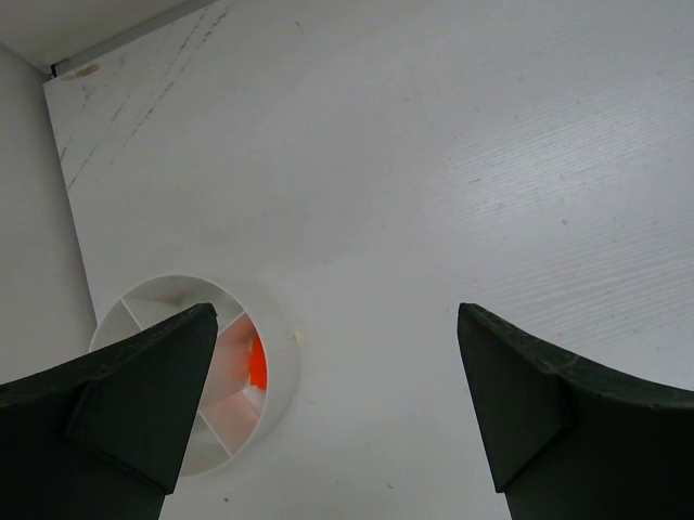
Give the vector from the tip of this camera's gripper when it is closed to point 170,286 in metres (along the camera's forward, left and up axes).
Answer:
(0.184, 0.136, 0.000)

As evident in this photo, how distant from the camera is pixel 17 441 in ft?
0.206

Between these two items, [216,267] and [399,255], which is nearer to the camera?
[399,255]

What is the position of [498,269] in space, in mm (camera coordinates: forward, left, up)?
(362, -126, -3)

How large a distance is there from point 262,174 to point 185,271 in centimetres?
12.1

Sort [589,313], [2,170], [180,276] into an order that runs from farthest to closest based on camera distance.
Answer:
[2,170] > [589,313] > [180,276]

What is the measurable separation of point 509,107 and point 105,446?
385 millimetres

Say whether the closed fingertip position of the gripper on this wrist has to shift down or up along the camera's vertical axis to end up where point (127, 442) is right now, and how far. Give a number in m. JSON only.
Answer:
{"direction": "down", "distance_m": 0.022}

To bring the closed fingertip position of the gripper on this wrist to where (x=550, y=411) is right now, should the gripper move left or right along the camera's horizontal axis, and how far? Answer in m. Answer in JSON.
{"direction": "right", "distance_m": 0.044}

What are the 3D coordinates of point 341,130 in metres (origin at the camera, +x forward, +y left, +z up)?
(0.397, 0.009, 0.127)

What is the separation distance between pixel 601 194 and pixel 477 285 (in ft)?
0.416

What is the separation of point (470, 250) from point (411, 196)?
0.070 meters

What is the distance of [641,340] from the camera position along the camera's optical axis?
337mm

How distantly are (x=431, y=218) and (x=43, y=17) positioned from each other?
435 millimetres

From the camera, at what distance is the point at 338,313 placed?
384mm

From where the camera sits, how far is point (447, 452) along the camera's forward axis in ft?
1.175

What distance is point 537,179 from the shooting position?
0.361 m

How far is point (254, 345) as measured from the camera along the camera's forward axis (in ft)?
1.218

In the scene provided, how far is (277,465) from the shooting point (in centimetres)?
38.4

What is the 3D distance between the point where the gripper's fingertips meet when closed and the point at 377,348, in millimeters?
235

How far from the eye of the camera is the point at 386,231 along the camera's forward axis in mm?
382

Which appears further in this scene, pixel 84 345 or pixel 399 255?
pixel 84 345

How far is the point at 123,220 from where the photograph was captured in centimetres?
43.4

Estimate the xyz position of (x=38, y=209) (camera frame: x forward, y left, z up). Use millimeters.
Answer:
(420, 312, 57)

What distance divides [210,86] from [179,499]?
0.406 meters

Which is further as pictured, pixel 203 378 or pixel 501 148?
pixel 501 148

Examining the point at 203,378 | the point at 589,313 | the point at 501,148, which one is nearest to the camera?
the point at 203,378
